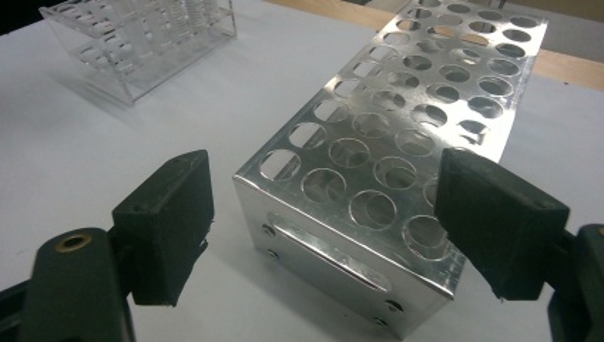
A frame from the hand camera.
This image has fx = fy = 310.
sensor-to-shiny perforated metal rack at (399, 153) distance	5.8 inches
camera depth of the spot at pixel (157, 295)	2.8 inches
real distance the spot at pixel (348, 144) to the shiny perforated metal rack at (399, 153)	1.0 inches
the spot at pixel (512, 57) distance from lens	7.8 inches
